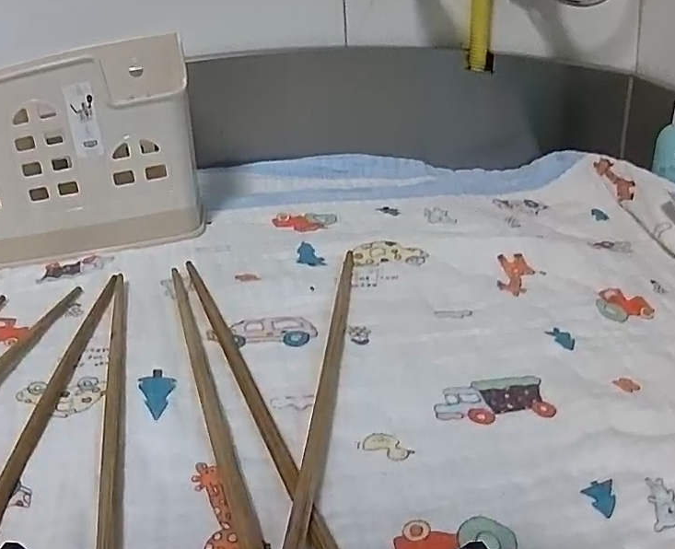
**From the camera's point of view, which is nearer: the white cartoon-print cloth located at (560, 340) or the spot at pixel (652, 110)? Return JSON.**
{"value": "white cartoon-print cloth located at (560, 340)"}

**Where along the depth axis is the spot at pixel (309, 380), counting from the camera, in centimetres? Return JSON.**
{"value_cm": 26.0}

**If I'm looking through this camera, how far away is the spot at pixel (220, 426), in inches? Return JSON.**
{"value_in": 8.9}

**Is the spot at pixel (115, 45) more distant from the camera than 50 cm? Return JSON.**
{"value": false}

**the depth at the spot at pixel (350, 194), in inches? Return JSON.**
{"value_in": 18.2}

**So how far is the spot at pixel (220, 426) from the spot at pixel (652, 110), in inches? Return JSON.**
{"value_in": 20.4}

